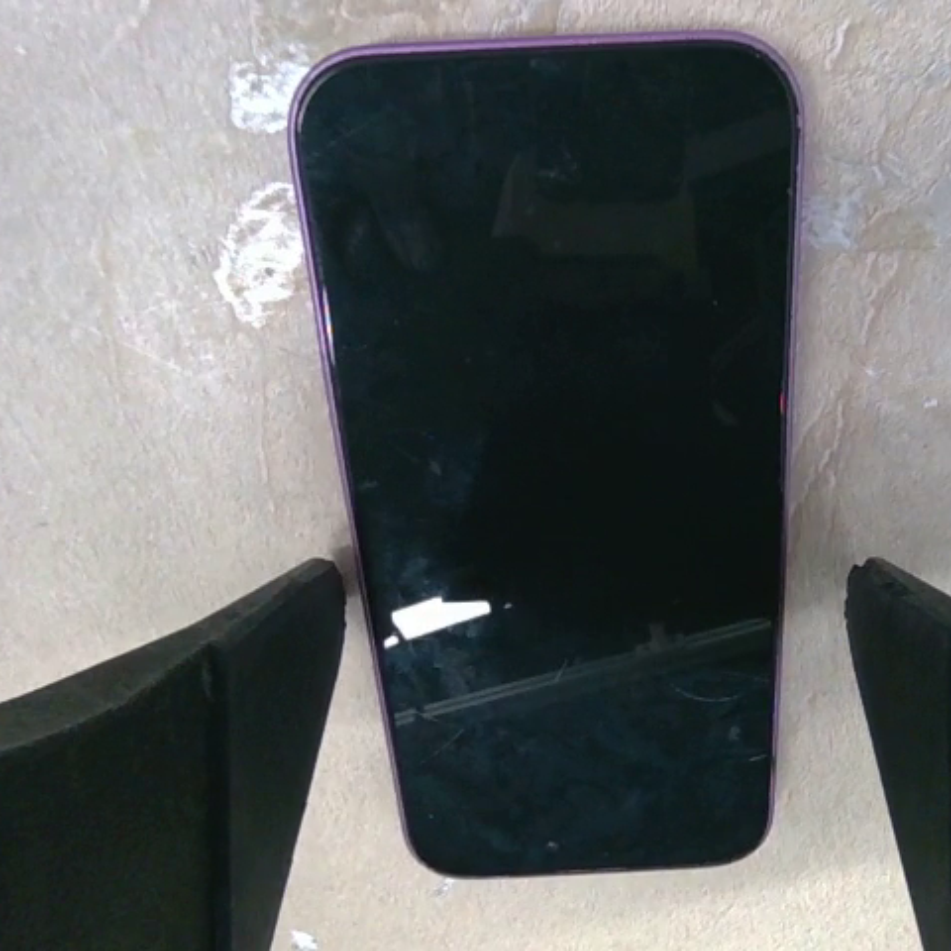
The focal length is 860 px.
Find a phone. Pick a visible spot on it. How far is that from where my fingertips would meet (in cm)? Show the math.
Where the fingertips would meet: pixel (595, 577), depth ≈ 15.0 cm
Phone: pixel (561, 436), depth ≈ 13.6 cm
Ahead = object depth - fingertip depth = 13.6 - 15.0 = -1.4 cm
Right of the fingertips ≈ -0.5 cm
Down from the fingertips ≈ -2.3 cm
Distance = √(ahead² + right² + down²) = √((-1.4)² + (-0.5)² + (-2.3)²) = 2.7 cm
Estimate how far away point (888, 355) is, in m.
0.14
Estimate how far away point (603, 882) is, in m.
0.18
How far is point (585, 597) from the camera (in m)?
0.15
